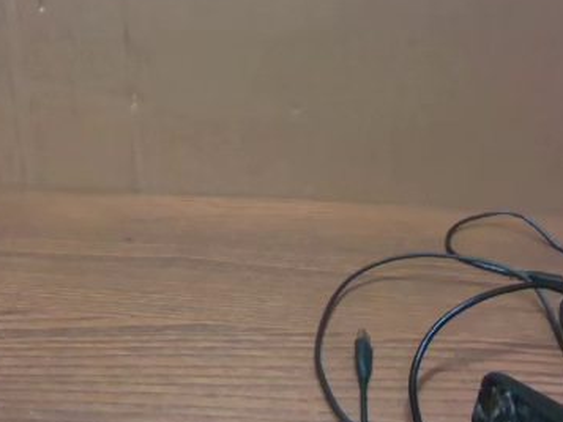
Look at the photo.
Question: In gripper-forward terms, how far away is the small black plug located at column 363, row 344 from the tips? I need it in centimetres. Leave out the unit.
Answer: 23.2

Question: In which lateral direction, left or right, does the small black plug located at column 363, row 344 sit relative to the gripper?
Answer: right

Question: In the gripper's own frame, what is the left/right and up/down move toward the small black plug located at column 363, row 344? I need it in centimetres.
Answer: 9.9 right, 17.6 down

